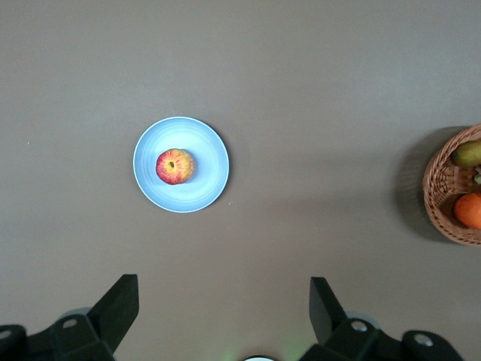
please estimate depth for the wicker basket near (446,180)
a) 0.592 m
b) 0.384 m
a)
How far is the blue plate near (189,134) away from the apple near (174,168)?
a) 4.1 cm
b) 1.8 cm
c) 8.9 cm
c)
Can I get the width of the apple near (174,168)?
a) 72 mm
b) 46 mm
a)
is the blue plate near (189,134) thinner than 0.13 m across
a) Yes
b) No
b)
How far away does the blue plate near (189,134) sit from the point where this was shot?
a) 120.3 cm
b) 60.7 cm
b)
